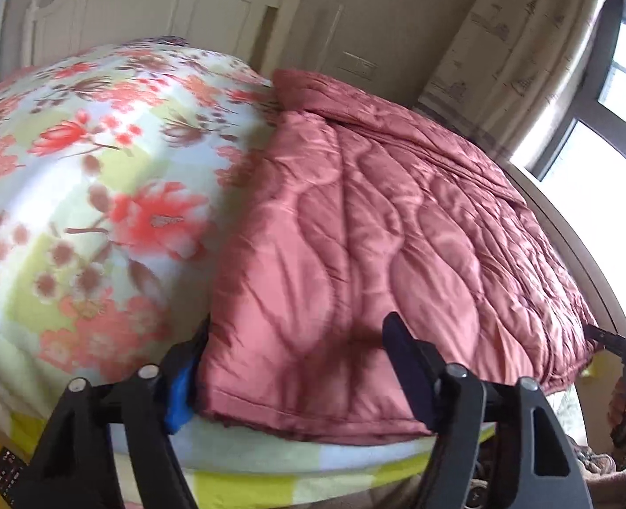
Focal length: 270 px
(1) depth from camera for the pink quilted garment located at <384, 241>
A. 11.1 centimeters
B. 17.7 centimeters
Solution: B
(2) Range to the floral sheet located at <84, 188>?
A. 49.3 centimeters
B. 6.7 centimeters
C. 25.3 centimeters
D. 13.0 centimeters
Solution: D
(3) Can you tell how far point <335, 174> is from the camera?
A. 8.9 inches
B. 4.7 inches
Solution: A
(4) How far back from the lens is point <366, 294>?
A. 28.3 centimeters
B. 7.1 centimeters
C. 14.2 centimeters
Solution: C
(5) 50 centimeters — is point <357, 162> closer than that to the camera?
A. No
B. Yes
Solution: B
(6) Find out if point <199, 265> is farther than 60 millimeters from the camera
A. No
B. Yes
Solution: B
